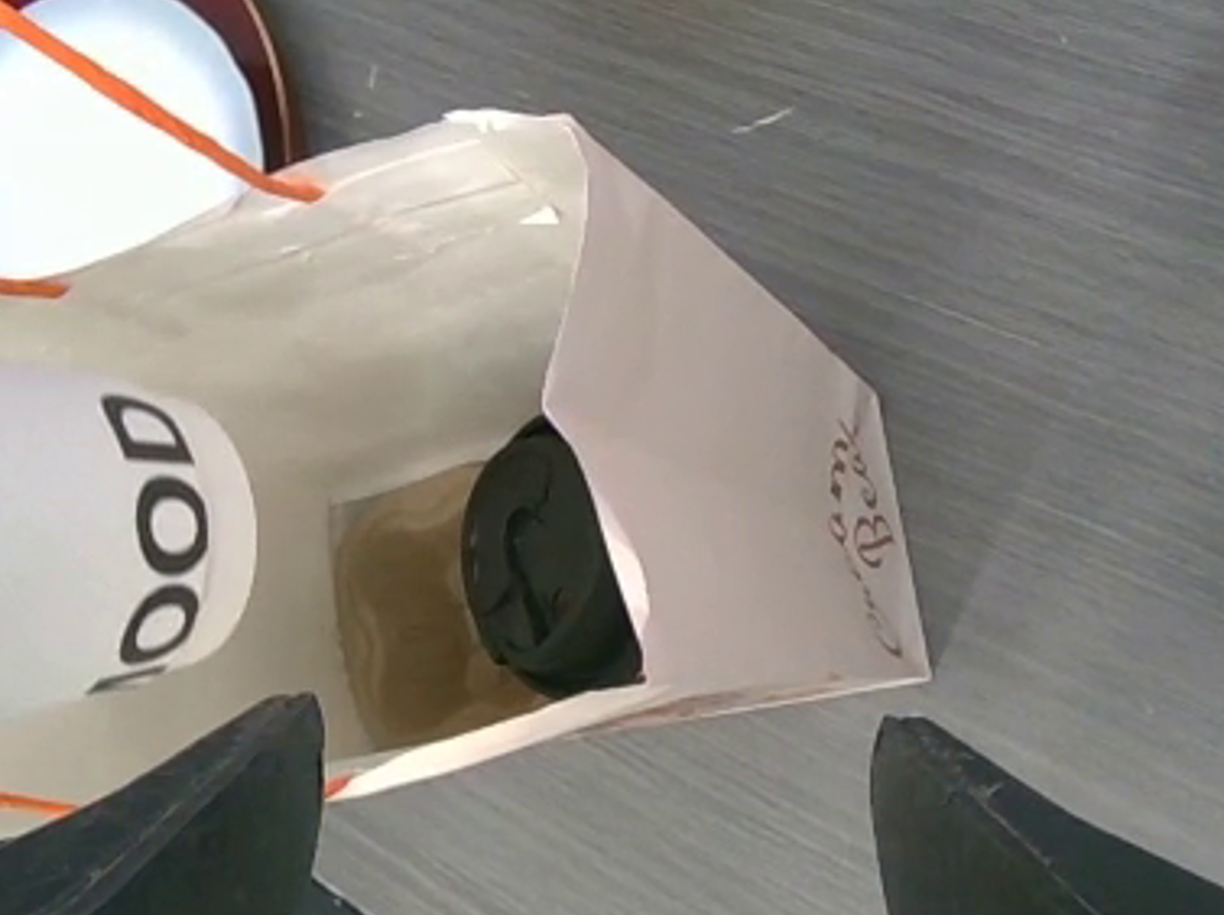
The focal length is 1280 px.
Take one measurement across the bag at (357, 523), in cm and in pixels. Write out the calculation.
Physical size ≈ 12.6 cm
Endpoints: (289, 188), (410, 780)
Size in pixels = sqrt((410 - 289)^2 + (780 - 188)^2) = 604 px
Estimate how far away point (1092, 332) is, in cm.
45.2
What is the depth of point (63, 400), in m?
0.24
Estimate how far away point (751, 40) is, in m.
0.50
